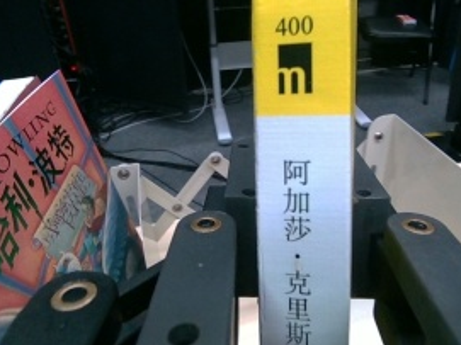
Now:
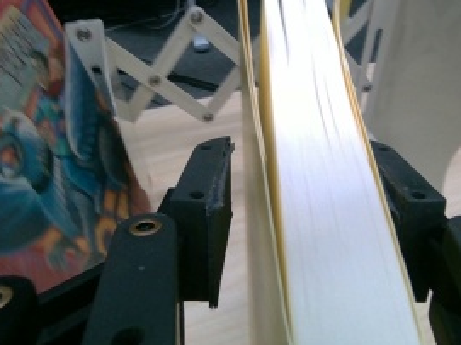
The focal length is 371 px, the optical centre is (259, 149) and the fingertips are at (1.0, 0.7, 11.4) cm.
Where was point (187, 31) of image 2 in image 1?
[207, 170]
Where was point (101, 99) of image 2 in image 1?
[131, 223]
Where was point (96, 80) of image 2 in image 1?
[128, 208]
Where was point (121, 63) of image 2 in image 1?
[151, 194]
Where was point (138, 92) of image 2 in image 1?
[163, 217]
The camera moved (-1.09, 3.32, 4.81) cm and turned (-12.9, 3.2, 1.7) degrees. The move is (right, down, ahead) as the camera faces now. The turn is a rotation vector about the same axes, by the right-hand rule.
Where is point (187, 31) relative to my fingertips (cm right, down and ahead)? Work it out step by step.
Match in image 1: (207, 170)
Lens distortion: small
Without the rotation = (207, 170) rotated by (12.9, -3.2, -1.7) degrees = (184, 88)
Parallax in y = 88 - 31 = 57 px
Pixels from centre = 88 - 149 = -61 px
Depth = (focal length × move down - pixels from centre × move ahead) / parallax = (371 × 3.32 - (-61) × 4.81) / 57 = (1231.72 - (-293.41)) / 57 = 1525.13 / 57 = 26.8 cm
Right of the camera = (x - centre x) × depth / focal length = (187 - 259) × 26.8 / 371 = -5.2 cm
Down from the camera = (y - centre y) × depth / focal length = (31 - 149) × 26.8 / 371 = -8.5 cm
From the fingertips = (right, down, depth) - fingertips = (-5.2, -8.5, 26.8) - (1.0, 0.7, 11.4) = (-6.2, -9.2, 15.4) cm
Is that point where the fingertips would close? no
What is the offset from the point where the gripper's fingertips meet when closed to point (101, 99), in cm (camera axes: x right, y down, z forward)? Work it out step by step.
Match in image 1: (131, 223)
Lens distortion: small
Without the rotation = (131, 223) rotated by (12.9, -3.2, -1.7) degrees = (111, 143)
Parallax in y = 143 - 99 = 44 px
Pixels from centre = 143 - 149 = -6 px
Depth = (focal length × move down - pixels from centre × move ahead) / parallax = (371 × 3.32 - (-6) × 4.81) / 44 = (1231.72 - (-28.86)) / 44 = 1260.58 / 44 = 28.6 cm
Right of the camera = (x - centre x) × depth / focal length = (101 - 259) × 28.6 / 371 = -12.2 cm
Down from the camera = (y - centre y) × depth / focal length = (99 - 149) × 28.6 / 371 = -3.9 cm
From the fingertips = (right, down, depth) - fingertips = (-12.2, -3.9, 28.6) - (1.0, 0.7, 11.4) = (-13.2, -4.6, 17.2) cm
Is that point where the fingertips would close? no
